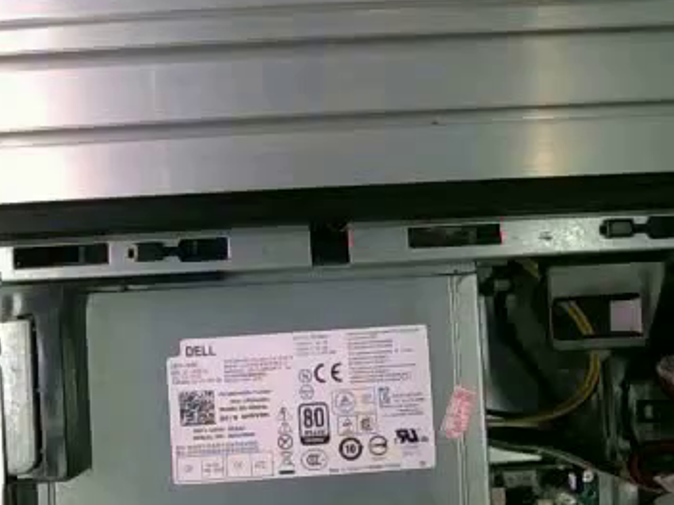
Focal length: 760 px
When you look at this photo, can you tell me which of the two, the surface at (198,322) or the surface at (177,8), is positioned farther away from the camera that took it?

I'd go with the surface at (177,8).

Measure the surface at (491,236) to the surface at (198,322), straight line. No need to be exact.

9 cm

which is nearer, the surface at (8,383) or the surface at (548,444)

The surface at (8,383) is closer.

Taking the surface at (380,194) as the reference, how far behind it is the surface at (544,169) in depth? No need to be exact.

Looks like 18 cm.

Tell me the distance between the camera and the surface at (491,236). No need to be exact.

Roughly 22 cm from the viewpoint.

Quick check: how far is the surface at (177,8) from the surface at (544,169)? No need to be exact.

It comes to 21 cm.

